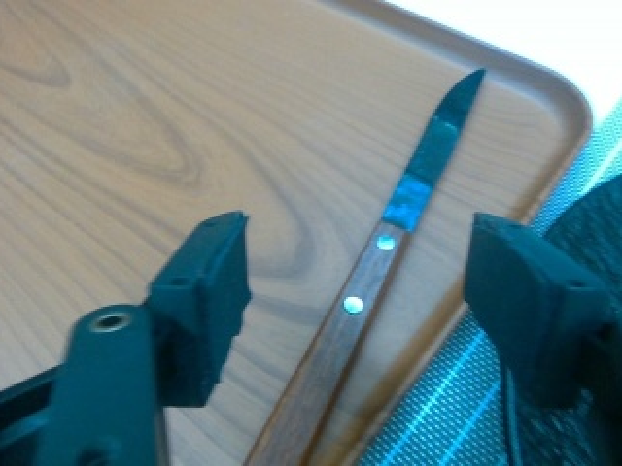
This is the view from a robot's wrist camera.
From this photo, how wide is the dark blade near (434, 150), in meters? Answer in a sentence.
=> The dark blade near (434, 150) is approximately 0.014m in width.
What's the depth of the dark blade near (434, 150) in this frame, in meters? Answer in a sentence.
=> The camera's distance to the dark blade near (434, 150) comes out to 0.182m.
